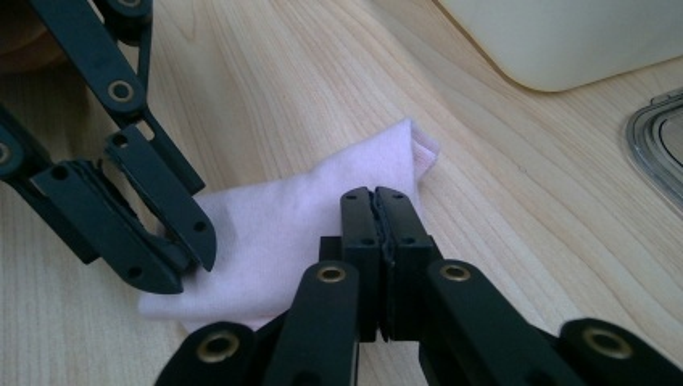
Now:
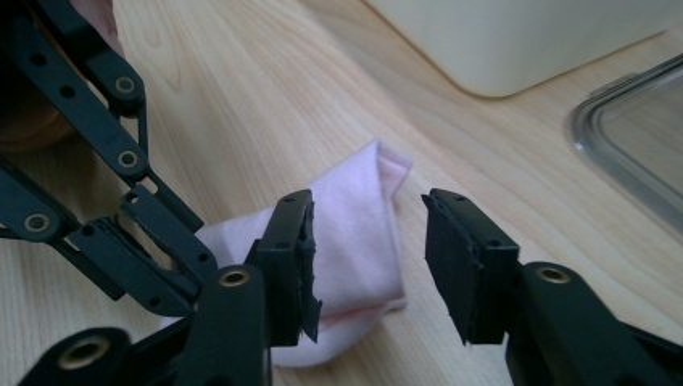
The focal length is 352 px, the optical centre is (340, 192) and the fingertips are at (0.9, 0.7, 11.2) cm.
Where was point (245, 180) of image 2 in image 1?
[259, 150]
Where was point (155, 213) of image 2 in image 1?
[147, 164]
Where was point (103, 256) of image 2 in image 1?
[77, 208]
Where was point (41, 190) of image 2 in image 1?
[7, 115]
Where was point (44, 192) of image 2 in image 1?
[11, 118]
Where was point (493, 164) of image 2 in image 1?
[538, 166]
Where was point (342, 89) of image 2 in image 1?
[375, 62]
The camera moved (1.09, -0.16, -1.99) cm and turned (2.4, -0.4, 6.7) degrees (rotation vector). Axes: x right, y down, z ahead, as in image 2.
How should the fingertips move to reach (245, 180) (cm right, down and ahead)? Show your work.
In image 1: (259, 150)
Lens distortion: small
Corrected for the turn = (259, 150) rotated by (-2.4, 0.4, -6.7) degrees = (258, 174)
Parallax in x = 258 - 245 = 13 px
Pixels from centre = 258 - 340 = -82 px
Depth = (focal length * move right - pixels from centre * move ahead) / parallax = (352 * 1.09 - (-82) * (-1.99)) / 13 = (383.68 - 163.18) / 13 = 220.5 / 13 = 17.0 cm
Right of the camera = (x - centre x) * depth / focal length = (245 - 340) * 17.0 / 352 = -4.6 cm
Down from the camera = (y - centre y) * depth / focal length = (180 - 192) * 17.0 / 352 = -0.6 cm
Offset = (right, down, depth) - fingertips = (-4.6, -0.6, 17.0) - (0.9, 0.7, 11.2) = (-5.5, -1.3, 5.8) cm
Between the fingers? no
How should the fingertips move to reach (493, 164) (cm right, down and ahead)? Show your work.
In image 1: (538, 166)
Lens distortion: small
Corrected for the turn = (538, 166) rotated by (-2.4, 0.4, -6.7) degrees = (537, 158)
Parallax in x = 537 - 493 = 44 px
Pixels from centre = 537 - 340 = 197 px
Depth = (focal length * move right - pixels from centre * move ahead) / parallax = (352 * 1.09 - 197 * (-1.99)) / 44 = (383.68 - (-392.03)) / 44 = 775.71 / 44 = 17.6 cm
Right of the camera = (x - centre x) * depth / focal length = (493 - 340) * 17.6 / 352 = 7.7 cm
Down from the camera = (y - centre y) * depth / focal length = (164 - 192) * 17.6 / 352 = -1.4 cm
Offset = (right, down, depth) - fingertips = (7.7, -1.4, 17.6) - (0.9, 0.7, 11.2) = (6.8, -2.1, 6.4) cm
Between the fingers? no
